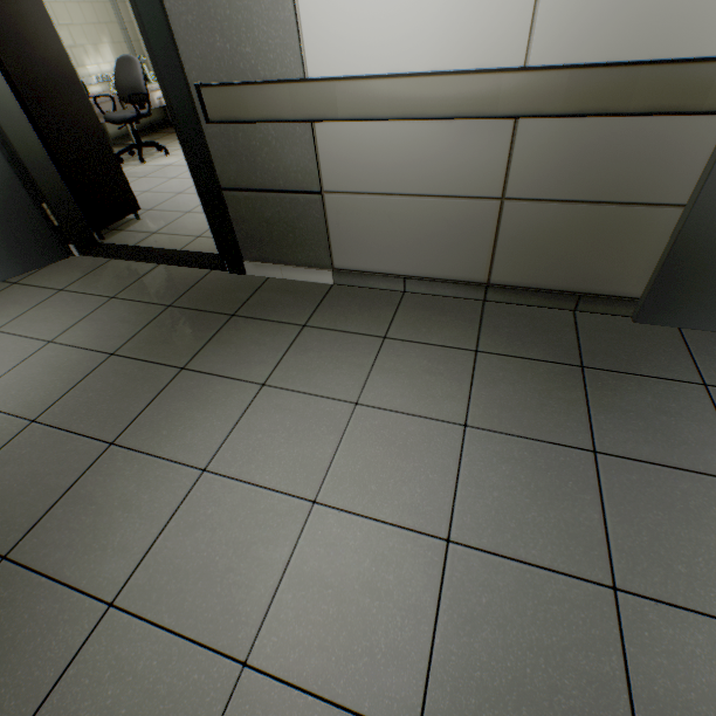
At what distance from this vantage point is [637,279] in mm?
1939

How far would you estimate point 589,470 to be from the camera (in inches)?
55.9

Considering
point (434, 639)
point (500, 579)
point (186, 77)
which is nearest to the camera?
point (434, 639)

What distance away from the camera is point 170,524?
1.41 metres

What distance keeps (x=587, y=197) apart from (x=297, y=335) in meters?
1.64

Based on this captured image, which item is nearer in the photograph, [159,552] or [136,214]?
[159,552]

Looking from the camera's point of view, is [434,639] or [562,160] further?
[562,160]

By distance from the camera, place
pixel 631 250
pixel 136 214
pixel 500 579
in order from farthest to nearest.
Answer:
pixel 136 214
pixel 631 250
pixel 500 579

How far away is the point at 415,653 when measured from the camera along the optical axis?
1.06m

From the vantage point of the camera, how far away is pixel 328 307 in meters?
2.38

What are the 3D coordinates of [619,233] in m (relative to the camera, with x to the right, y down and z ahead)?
(1.29, -0.62, 1.82)

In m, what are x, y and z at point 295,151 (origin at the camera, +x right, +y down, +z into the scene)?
(-0.35, -1.15, 2.08)

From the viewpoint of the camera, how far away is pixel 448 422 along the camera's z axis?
1639 mm

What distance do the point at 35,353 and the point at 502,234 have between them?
2.79 metres

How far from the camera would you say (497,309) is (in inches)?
87.2

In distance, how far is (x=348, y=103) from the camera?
70.4 inches

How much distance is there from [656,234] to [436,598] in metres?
1.90

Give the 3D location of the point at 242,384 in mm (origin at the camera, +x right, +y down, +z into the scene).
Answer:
(-588, 133, 1923)

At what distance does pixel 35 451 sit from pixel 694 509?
266 centimetres

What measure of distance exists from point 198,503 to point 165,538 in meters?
0.15

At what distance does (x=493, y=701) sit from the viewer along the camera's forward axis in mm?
978

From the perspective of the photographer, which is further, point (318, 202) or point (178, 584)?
point (318, 202)

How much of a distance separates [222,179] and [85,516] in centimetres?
194
